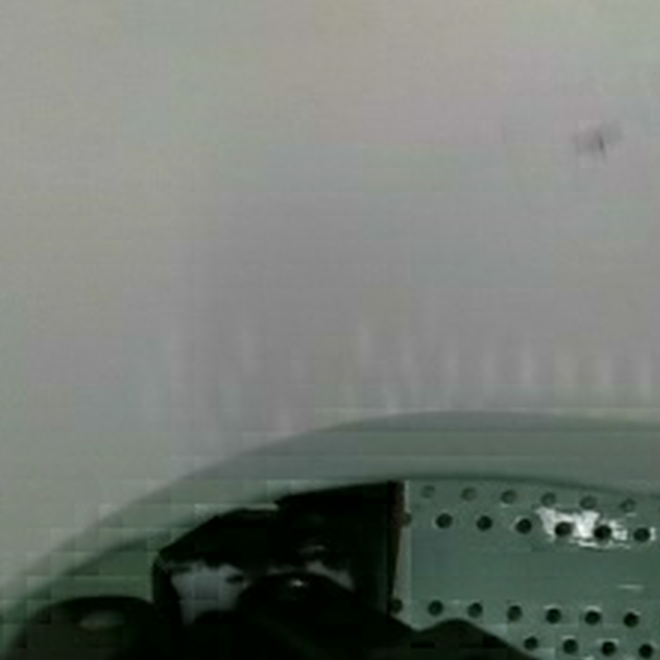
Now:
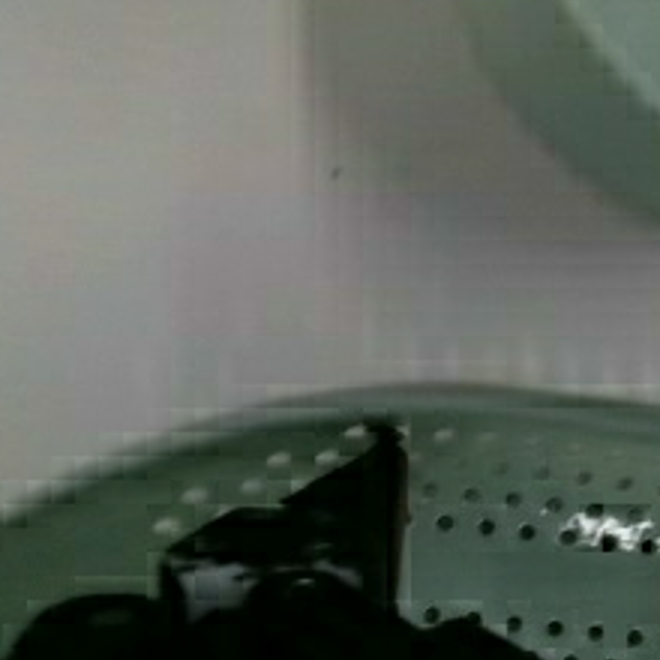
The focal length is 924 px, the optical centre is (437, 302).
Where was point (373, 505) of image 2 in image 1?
on the gripper
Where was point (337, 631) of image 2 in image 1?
on the gripper
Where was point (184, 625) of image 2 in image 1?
on the gripper
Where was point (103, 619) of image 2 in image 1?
on the gripper
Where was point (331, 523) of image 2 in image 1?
on the gripper
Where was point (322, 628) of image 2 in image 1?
on the gripper
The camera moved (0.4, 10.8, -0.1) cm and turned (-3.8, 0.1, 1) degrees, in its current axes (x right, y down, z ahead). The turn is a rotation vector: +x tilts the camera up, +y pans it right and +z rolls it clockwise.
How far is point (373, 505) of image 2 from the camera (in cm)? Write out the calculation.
Same point in image 1: it moves with the camera, so can't triangulate
Estimated depth ≈ 13.1 cm
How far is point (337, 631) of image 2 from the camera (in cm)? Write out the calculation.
Same point in image 1: it moves with the camera, so can't triangulate
Estimated depth ≈ 9.6 cm
